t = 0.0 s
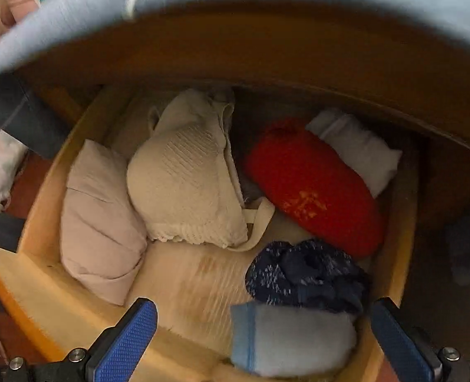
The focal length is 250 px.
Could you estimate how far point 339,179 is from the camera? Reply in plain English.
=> Maybe 6.9in.
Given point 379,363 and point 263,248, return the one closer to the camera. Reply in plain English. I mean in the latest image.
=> point 379,363
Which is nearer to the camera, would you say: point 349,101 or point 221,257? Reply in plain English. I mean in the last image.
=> Closer: point 349,101
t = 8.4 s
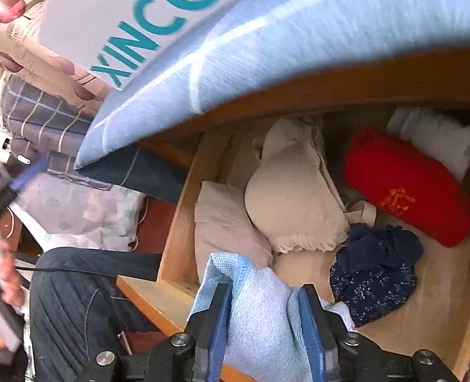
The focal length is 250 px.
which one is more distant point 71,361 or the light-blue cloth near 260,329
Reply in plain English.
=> Point 71,361 is the farther one.
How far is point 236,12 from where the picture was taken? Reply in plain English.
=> Point 236,12 sits about 3.6in away.
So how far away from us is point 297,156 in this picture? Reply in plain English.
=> Close to 9.8in.
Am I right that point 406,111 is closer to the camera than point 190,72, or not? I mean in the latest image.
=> no
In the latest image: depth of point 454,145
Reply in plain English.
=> It's 6.1in away.
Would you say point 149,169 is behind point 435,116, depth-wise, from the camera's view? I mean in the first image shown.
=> yes
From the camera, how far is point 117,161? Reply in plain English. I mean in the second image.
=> 14.0in or so.
